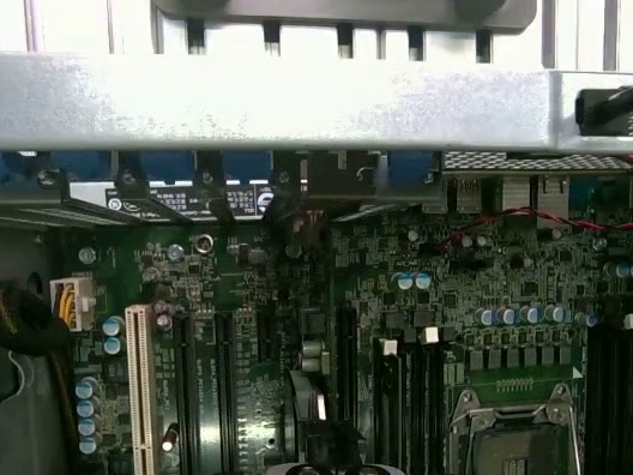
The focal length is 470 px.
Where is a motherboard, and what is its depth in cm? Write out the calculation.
Pixel: (435, 325)
Endpoints: (76, 343), (585, 347)
Span in the image = sqrt((585 - 76)**2 + (347 - 343)**2) = 509 px
True span ~ 27.2 cm
Depth = focal length * true span / span in the image = 470 * 27.2 / 509 = 25.1 cm
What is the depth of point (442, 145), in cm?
9.2
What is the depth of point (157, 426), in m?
0.235
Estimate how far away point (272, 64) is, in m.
0.086
